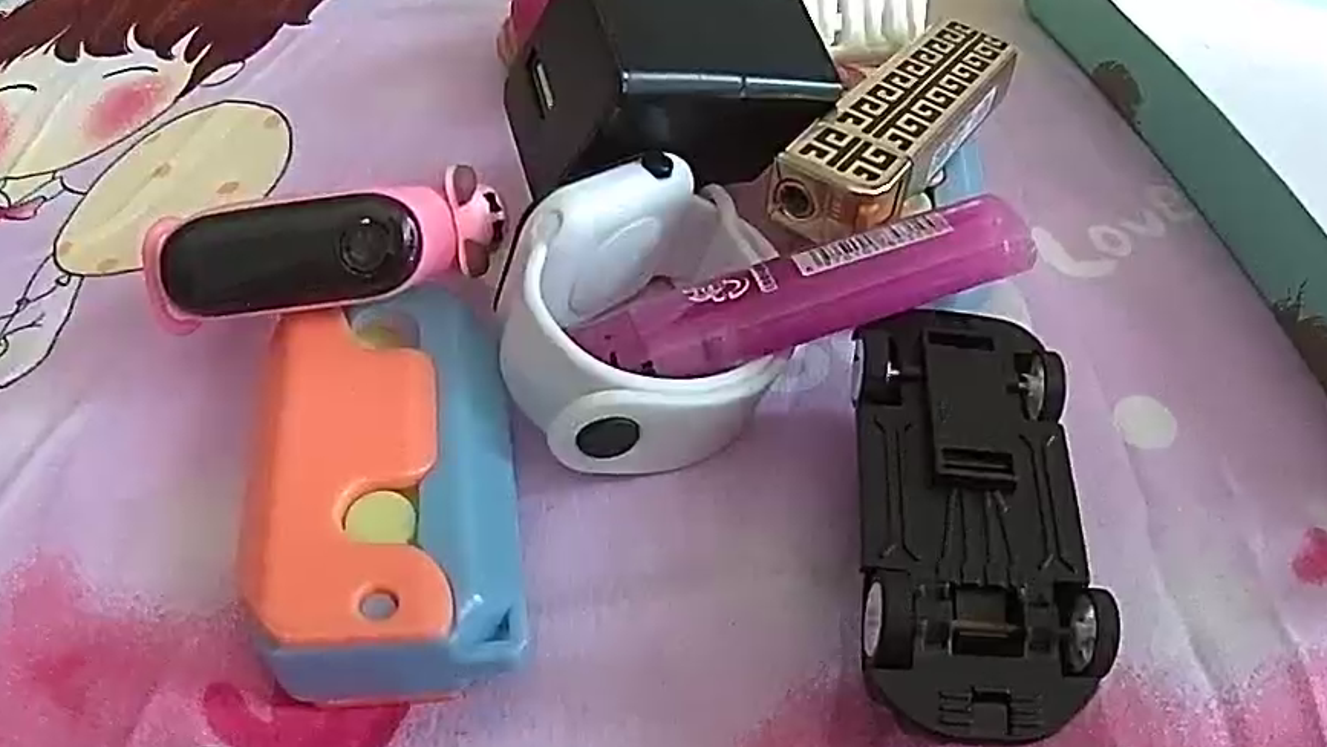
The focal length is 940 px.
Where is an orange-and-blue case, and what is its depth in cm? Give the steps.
Location: (389, 394)
Endpoints: (243, 507), (515, 483)
Size in pixels = √((515 − 243)² + (507 − 483)²) = 273 px
True size ≈ 4.0 cm
Distance from the camera = focal length × true size / size in pixels = 940 × 4.0 / 273 = 13.8 cm
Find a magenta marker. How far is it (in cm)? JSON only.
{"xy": [669, 331], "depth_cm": 14.6}
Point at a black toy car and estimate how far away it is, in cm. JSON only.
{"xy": [984, 614], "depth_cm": 12.1}
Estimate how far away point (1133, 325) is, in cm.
18.1
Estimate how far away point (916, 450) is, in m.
0.135
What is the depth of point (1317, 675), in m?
0.130
